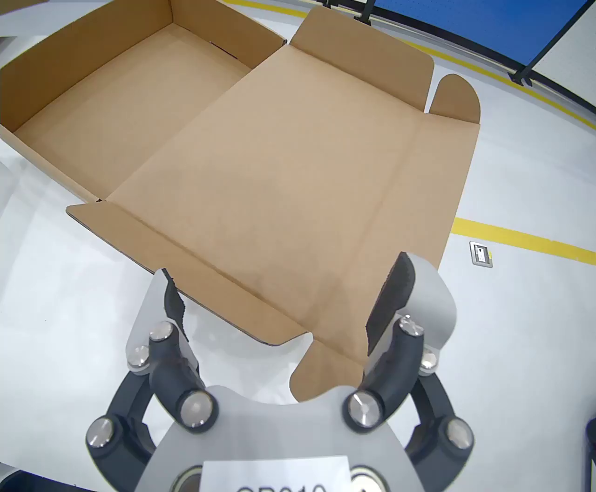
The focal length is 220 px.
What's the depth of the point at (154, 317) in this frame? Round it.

about 3 in

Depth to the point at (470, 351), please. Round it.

about 10 in

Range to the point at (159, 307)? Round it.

about 3 in

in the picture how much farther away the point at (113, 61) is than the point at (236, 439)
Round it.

about 9 in

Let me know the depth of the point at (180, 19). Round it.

about 12 in

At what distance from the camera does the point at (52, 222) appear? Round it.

about 9 in

